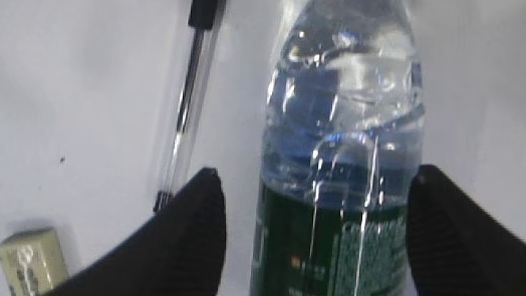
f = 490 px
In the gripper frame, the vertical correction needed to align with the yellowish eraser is 9 cm down.
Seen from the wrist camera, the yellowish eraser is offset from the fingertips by 12 cm to the left.
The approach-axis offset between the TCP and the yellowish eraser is 7 cm.
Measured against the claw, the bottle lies right.
